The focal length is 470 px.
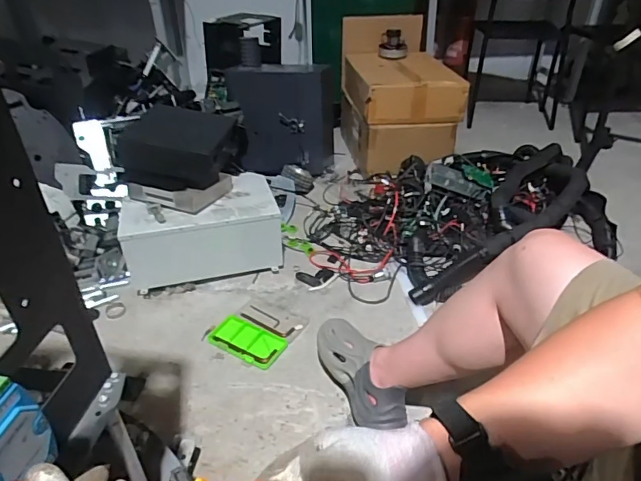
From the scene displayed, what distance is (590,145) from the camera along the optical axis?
205.5cm

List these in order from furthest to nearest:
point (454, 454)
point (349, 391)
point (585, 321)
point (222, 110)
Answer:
point (222, 110)
point (349, 391)
point (585, 321)
point (454, 454)

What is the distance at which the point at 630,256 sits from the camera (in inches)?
55.71

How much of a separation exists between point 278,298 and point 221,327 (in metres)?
0.189

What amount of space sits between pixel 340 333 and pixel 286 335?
19.1 centimetres

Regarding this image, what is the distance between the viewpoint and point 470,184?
60.46 inches

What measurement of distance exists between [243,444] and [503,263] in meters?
0.625

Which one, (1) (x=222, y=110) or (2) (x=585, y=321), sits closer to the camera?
(2) (x=585, y=321)

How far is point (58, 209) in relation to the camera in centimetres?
143.6

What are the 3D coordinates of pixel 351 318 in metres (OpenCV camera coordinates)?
(0.083, 0.207, 1.234)

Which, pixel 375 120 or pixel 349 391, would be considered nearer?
pixel 349 391

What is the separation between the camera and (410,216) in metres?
1.504

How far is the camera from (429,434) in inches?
13.95

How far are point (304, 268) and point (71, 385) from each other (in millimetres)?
926

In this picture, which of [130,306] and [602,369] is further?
[130,306]

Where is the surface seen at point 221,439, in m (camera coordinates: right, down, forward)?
(-0.203, 0.408, 0.958)

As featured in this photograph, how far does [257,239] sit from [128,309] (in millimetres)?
400

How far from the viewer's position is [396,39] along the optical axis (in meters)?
2.002

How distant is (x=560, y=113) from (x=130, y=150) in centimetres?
216.1

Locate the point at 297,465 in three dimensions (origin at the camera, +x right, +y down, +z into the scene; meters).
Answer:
(-0.017, 0.165, 0.344)

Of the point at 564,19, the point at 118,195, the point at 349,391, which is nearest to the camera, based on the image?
the point at 349,391

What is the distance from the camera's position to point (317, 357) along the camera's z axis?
1125 millimetres

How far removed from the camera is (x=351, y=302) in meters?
1.297
